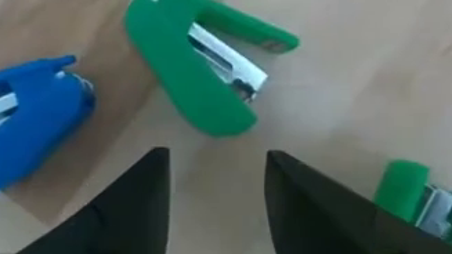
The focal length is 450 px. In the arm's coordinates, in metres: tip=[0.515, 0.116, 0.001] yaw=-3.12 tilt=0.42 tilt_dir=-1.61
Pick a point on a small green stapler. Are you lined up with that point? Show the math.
Small green stapler: pixel (210, 79)
Spot straight below the gripper: (215, 163)
Gap right in the image: about -0.004 m
Gap up in the image: about 0.020 m
Image right, in the arm's axes = (cos(yaw), sin(yaw)) = (cos(-3.12), sin(-3.12)) = (-1.000, -0.022)
Image up, in the arm's axes = (-sin(yaw), cos(yaw)) = (0.022, -1.000)
Move = gap right * image right + gap up * image up = -0.004 * (-1.000, -0.022) + 0.020 * (0.022, -1.000) = (0.004, -0.020) m
Goal = tip + move = (0.515, 0.116) + (0.004, -0.020) = (0.519, 0.096) m
Distance to move = sqrt(0.004^2 + (-0.020)^2) = 0.02040 m
Lined up (within 0.02 m)? 0.02040 >= 0.02, so no
